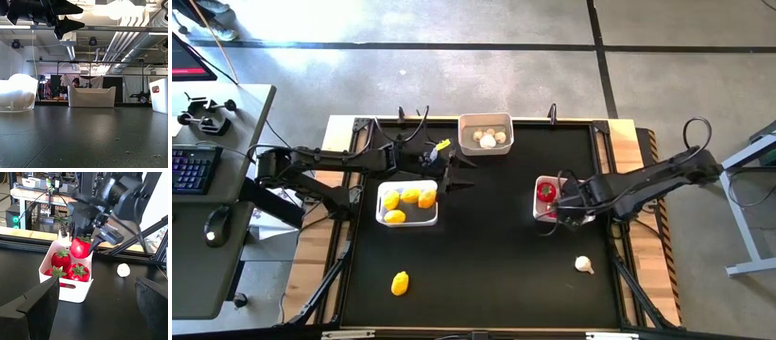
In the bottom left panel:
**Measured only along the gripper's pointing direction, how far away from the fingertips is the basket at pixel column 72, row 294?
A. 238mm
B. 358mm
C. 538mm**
A. 238mm

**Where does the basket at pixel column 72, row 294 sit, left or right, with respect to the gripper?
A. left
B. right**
A. left

